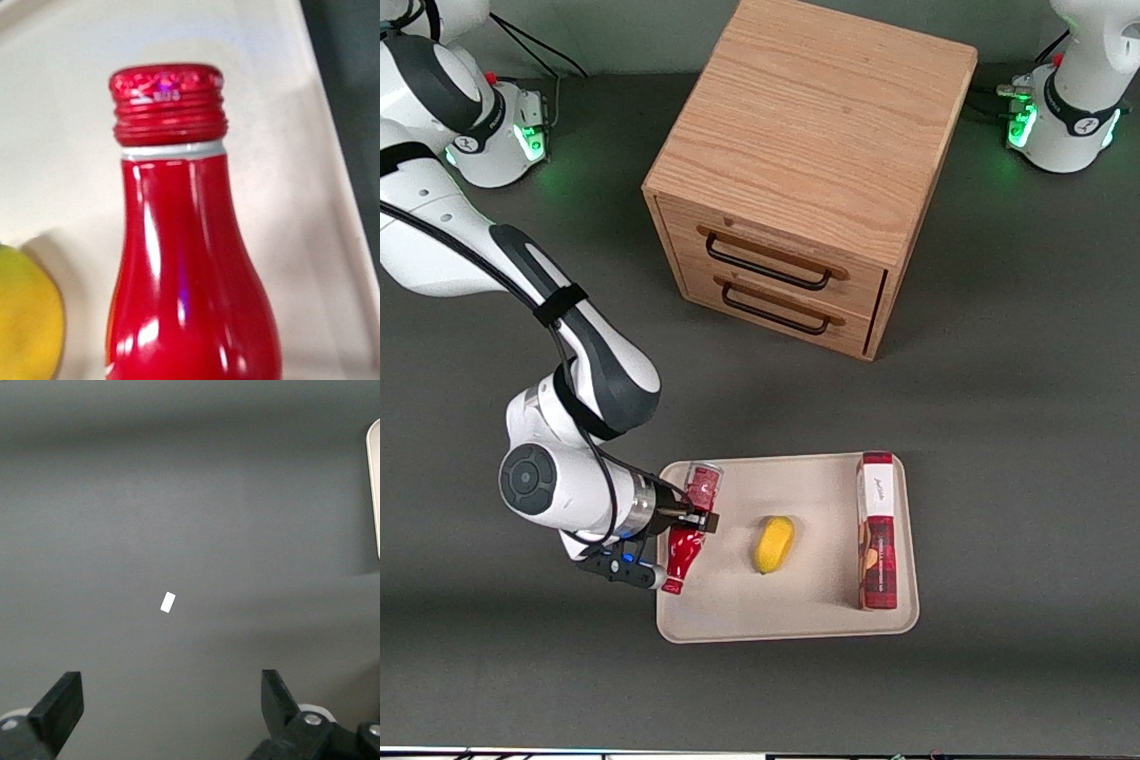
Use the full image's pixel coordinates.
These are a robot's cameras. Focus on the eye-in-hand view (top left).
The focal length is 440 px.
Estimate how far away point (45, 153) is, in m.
0.199
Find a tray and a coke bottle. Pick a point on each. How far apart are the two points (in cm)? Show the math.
Tray: at (30, 128), depth: about 19.9 cm
Coke bottle: at (189, 321), depth: about 10.9 cm
Difference in the image plane: about 10.9 cm
Depth difference = 19.9 - 10.9 = 9.0 cm
Distance = sqrt(difference in the image plane^2 + depth difference^2) = sqrt(10.9^2 + 9.0^2) = 14.1 cm
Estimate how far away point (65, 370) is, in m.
0.223
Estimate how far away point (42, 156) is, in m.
0.200
